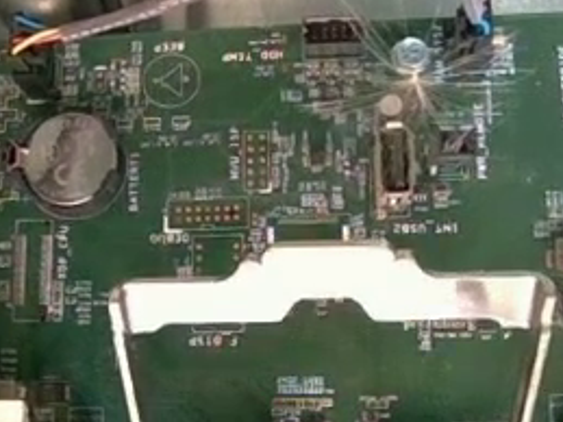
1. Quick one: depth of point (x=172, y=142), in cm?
It's about 18.3 cm away.
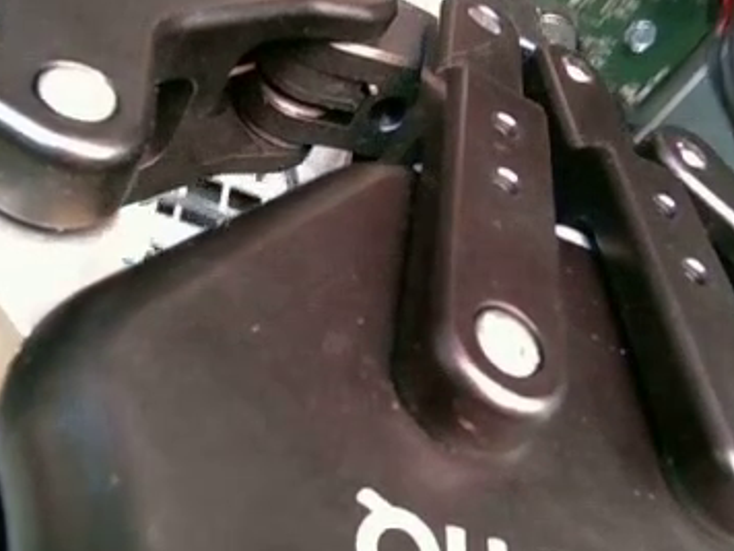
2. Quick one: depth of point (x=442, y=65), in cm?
It's about 9.7 cm away.
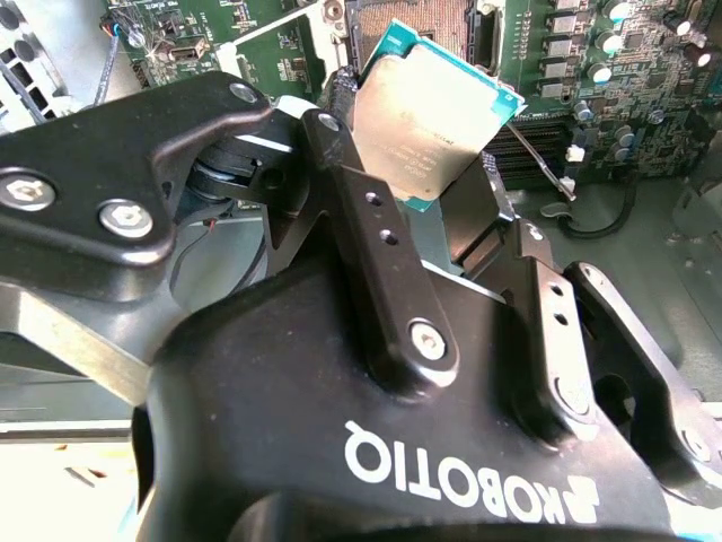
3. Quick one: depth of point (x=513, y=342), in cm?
It's about 8.1 cm away.
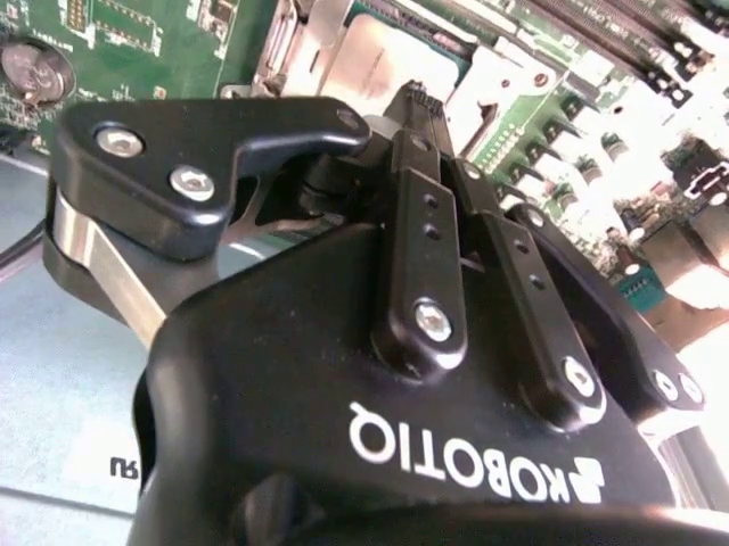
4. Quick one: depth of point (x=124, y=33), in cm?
It's about 15.3 cm away.
